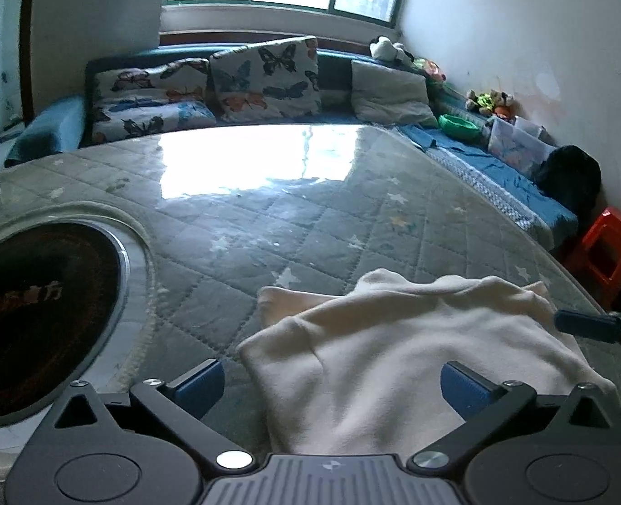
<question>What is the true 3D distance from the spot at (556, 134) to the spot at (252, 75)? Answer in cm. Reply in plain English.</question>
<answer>A string stretched from the spot at (556, 134) to the spot at (252, 75) would measure 192.7 centimeters.</answer>
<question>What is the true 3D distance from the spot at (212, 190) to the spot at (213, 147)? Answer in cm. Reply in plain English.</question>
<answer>A string stretched from the spot at (212, 190) to the spot at (213, 147) would measure 13.8 centimeters.</answer>
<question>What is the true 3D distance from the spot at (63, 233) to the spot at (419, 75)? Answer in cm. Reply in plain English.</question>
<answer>A string stretched from the spot at (63, 233) to the spot at (419, 75) would measure 259.1 centimeters.</answer>
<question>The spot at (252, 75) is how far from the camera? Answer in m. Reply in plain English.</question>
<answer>Along the camera's viewing axis, the spot at (252, 75) is 1.692 meters out.</answer>
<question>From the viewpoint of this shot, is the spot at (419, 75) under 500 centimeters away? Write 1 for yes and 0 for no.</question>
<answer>1</answer>
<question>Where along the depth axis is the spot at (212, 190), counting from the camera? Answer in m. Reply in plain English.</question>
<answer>The distance from the camera to the spot at (212, 190) is 0.376 meters.</answer>
